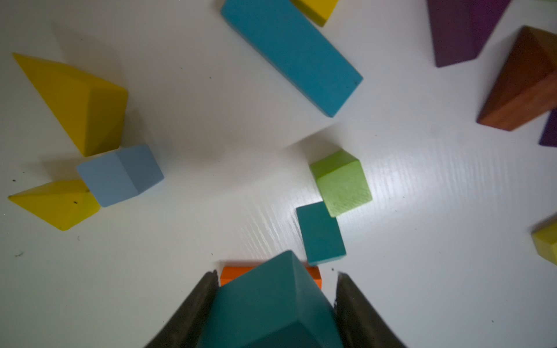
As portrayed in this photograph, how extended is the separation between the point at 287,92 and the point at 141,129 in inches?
4.36

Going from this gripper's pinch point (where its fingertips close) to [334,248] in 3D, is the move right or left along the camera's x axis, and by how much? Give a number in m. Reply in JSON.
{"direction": "right", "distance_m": 0.042}

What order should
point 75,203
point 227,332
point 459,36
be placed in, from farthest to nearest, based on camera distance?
point 75,203 > point 459,36 > point 227,332

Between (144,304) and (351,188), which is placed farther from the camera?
(144,304)

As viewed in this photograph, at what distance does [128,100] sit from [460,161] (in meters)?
0.25

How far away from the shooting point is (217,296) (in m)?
0.08

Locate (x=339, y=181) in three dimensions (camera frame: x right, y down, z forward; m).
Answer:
(0.039, 0.005, 0.124)

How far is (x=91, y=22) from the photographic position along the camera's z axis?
124mm

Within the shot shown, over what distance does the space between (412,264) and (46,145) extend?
1.046 ft

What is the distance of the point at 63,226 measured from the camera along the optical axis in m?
0.14

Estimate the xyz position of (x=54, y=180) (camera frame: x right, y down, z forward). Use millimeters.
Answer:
(-180, 6, 157)

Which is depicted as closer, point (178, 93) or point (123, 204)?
point (178, 93)

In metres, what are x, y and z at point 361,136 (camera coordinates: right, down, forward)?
(0.063, -0.026, 0.145)

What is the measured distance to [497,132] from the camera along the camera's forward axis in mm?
144

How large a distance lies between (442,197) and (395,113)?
0.263 feet

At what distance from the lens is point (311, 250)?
5.82 inches

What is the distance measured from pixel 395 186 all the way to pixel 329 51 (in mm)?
109

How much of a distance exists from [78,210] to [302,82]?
0.570ft

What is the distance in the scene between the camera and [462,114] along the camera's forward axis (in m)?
0.14

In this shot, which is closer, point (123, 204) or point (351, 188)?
point (351, 188)

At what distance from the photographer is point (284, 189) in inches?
6.22

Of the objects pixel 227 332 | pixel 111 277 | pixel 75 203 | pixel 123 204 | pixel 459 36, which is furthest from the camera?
pixel 111 277

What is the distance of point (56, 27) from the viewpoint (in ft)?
0.41

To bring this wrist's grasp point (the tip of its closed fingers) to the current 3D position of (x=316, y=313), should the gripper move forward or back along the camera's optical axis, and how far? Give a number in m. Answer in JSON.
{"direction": "back", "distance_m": 0.028}

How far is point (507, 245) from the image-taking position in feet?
0.57

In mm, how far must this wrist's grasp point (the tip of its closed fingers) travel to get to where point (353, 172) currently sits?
75

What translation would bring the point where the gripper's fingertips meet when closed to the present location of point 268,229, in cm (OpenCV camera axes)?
(-0.8, -0.5, 7.4)
